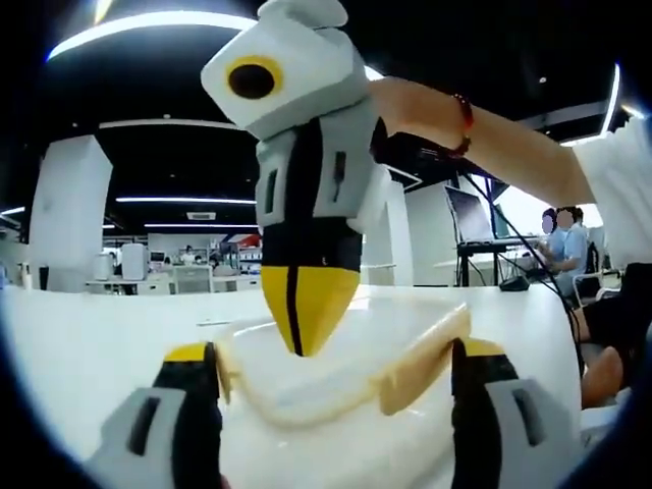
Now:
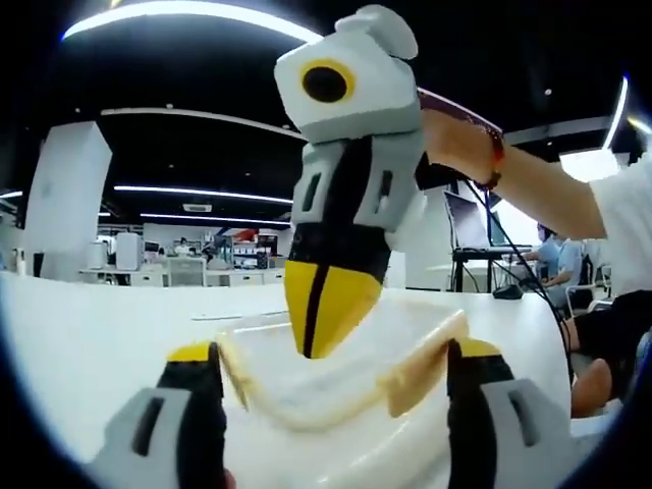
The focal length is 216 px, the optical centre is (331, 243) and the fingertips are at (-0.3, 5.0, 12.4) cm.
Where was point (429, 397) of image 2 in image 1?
[427, 396]
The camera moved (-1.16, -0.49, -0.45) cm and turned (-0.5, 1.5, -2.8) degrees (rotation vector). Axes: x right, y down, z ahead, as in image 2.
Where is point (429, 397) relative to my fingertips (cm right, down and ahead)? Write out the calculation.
In image 1: (427, 396)
Lens distortion: too large to triangulate
Estimated depth ~ 14.5 cm
Right of the camera ~ 9.1 cm
Down from the camera ~ 14.3 cm
From the fingertips = (right, down, depth) - fingertips = (9.1, 14.3, 14.5) - (-0.3, 5.0, 12.4) = (9.4, 9.3, 2.1) cm
Between the fingers? no
